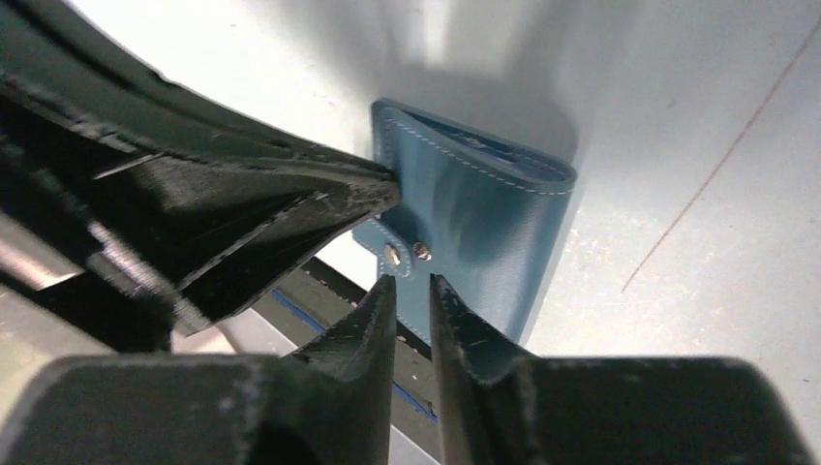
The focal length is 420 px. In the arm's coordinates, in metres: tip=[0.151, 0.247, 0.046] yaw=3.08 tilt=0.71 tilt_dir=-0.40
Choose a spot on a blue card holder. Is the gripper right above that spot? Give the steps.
Blue card holder: pixel (469, 230)
Going straight down, the gripper lands at: (441, 257)
Offset right in the image ≈ 0.010 m
Offset up in the image ≈ 0.018 m
Image right, in the arm's axes = (cos(yaw), sin(yaw)) = (cos(3.08), sin(3.08)) = (-0.998, 0.062)
Image up, in the arm's axes = (-sin(yaw), cos(yaw)) = (-0.062, -0.998)
Move = offset right * image right + offset up * image up = 0.010 * (-0.998, 0.062) + 0.018 * (-0.062, -0.998) = (-0.011, -0.017) m
Goal = tip + move = (0.151, 0.247) + (-0.011, -0.017) = (0.140, 0.230) m
Length of the move = sqrt((-0.011)^2 + (-0.017)^2) = 0.02025 m
Lined up (within 0.02 m)? 0.02025 >= 0.02, so no
